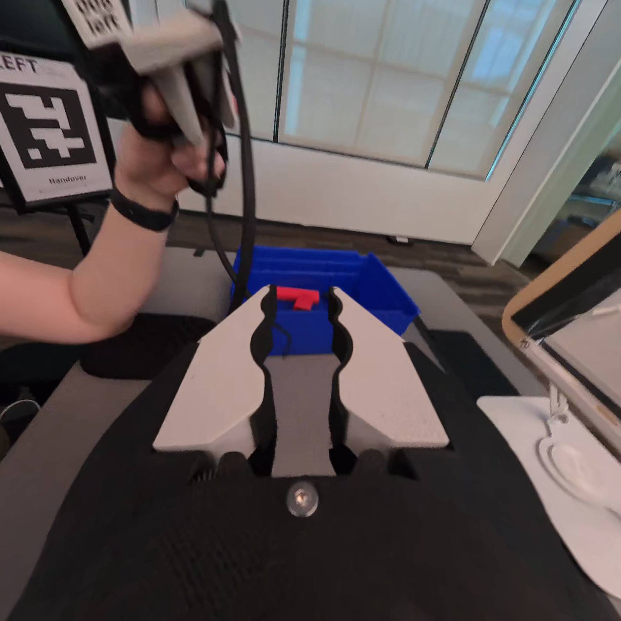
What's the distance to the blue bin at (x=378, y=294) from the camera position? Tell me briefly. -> That's 1.8 ft.
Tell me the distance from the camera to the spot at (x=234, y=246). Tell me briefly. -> It's about 7.8 ft away.
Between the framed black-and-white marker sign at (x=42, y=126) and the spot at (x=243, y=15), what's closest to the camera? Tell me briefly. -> The framed black-and-white marker sign at (x=42, y=126) is closest.
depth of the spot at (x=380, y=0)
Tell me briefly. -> That's 6.7 ft.
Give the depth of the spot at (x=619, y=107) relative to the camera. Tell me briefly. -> About 7.6 ft.
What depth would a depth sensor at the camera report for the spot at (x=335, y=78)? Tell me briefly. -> It's roughly 7.5 ft from the lens.
